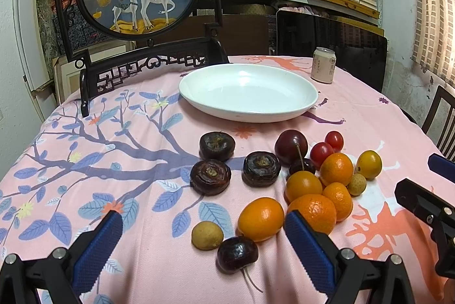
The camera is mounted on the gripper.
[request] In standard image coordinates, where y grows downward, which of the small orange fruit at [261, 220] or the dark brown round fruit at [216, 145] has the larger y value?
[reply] the small orange fruit
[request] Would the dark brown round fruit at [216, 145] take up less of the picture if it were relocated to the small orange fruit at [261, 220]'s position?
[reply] no
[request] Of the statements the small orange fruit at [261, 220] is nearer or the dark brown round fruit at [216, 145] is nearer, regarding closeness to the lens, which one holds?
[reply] the small orange fruit is nearer
